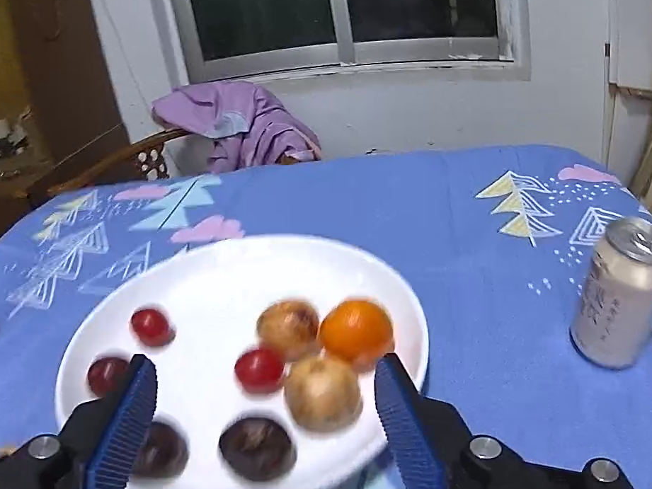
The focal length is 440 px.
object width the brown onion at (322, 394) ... 4.2 cm.
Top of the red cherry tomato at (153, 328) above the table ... 3.5 cm.
